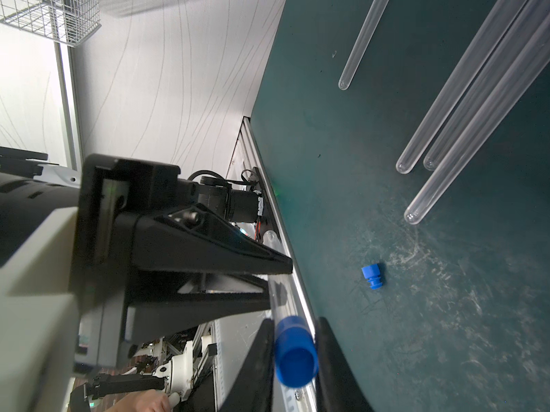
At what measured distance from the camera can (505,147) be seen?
141 millimetres

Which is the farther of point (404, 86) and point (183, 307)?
point (404, 86)

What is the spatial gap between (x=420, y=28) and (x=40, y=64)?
0.68 metres

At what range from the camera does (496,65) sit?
147 mm

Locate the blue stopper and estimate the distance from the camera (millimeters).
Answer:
(294, 351), 76 millimeters

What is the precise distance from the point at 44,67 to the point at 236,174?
43.8 centimetres

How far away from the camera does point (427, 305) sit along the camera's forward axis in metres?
0.18

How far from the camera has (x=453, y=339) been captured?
159mm

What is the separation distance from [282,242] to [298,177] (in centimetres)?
10.5

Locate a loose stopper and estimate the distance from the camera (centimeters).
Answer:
[372,275], 21.1 centimeters

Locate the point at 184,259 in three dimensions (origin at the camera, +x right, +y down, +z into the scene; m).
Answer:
(-0.043, 0.024, 0.115)

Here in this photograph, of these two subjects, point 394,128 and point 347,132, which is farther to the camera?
point 347,132

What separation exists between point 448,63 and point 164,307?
0.26 m

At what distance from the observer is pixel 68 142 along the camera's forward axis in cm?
58.8

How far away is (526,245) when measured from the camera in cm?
12.9

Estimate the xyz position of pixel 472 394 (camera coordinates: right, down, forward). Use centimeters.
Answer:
(13.1, 11.7, 14.7)

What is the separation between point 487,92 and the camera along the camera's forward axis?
15.2cm

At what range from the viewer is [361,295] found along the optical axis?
23.7 cm
